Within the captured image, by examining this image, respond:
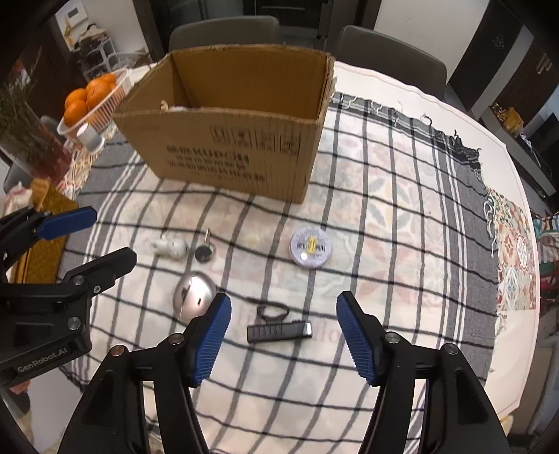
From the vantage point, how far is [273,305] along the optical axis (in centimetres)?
24.8

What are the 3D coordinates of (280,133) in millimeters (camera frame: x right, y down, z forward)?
(-2, -86, 159)

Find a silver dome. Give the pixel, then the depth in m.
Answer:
[194, 295], 0.221 m

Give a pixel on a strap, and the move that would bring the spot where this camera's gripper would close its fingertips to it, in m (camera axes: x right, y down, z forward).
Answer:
(286,310), offset (0.003, 0.047, 0.117)

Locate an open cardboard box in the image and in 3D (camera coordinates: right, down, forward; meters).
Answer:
(231, 154), at (-0.052, -0.087, 0.201)

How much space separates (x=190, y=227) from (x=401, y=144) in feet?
1.29

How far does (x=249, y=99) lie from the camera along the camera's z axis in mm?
279

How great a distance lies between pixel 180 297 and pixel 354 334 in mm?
199

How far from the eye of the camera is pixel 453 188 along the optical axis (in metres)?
0.31

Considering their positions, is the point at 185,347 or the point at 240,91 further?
the point at 240,91

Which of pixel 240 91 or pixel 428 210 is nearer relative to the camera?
pixel 240 91

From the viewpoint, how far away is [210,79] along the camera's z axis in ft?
0.80

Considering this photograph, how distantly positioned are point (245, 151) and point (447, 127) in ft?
1.74

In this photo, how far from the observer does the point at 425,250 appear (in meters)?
0.27

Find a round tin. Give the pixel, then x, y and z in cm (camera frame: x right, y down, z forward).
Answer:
(311, 246), at (3.4, 0.7, 25.2)

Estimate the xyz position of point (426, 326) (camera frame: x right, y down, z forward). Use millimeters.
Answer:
(204, 122, 240)

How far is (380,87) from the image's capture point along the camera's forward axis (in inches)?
15.66

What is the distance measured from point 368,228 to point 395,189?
0.302ft

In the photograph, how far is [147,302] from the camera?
242 millimetres

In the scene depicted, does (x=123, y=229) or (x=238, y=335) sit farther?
(x=123, y=229)

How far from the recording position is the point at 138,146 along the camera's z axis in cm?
20.8
